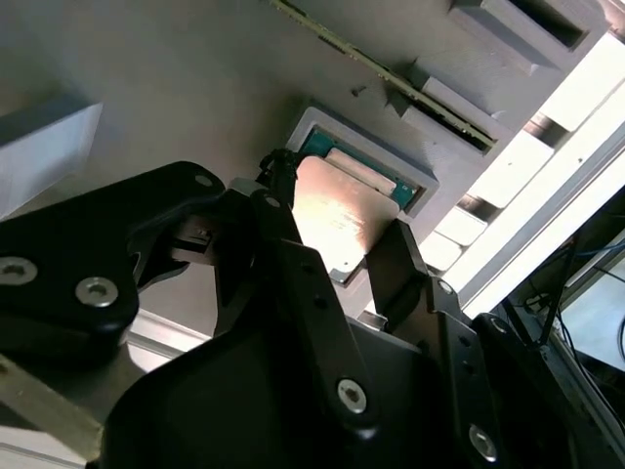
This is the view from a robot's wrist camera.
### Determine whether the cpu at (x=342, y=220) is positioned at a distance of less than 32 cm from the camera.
Yes

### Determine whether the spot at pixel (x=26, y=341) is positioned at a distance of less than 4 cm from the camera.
No

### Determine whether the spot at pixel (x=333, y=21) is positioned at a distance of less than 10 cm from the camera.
No

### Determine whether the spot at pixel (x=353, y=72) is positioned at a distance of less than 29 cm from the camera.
Yes

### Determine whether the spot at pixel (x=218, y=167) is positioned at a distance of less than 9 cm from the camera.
No

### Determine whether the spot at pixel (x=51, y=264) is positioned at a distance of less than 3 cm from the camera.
No

